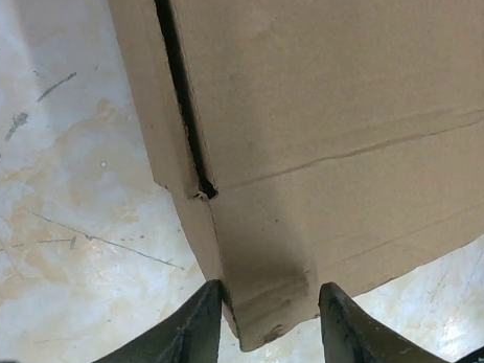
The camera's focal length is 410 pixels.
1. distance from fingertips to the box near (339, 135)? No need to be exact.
59 millimetres, roughly.
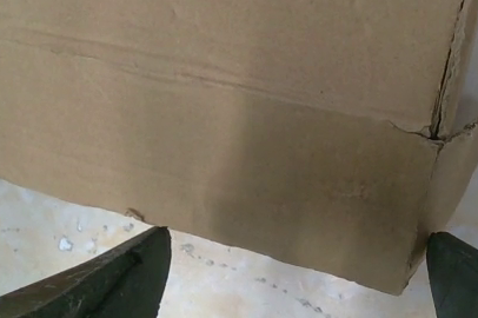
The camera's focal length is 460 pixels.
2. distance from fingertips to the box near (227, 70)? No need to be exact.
59 millimetres, roughly.
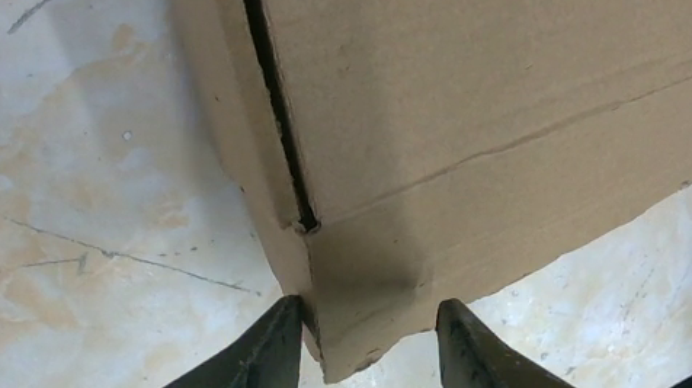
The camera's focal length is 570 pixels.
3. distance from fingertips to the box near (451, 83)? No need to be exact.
61 millimetres, roughly.
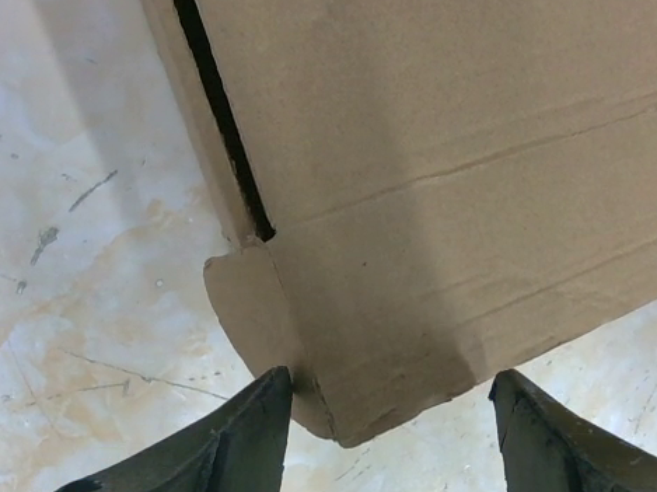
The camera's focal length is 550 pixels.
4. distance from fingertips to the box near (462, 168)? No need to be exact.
61 millimetres, roughly.
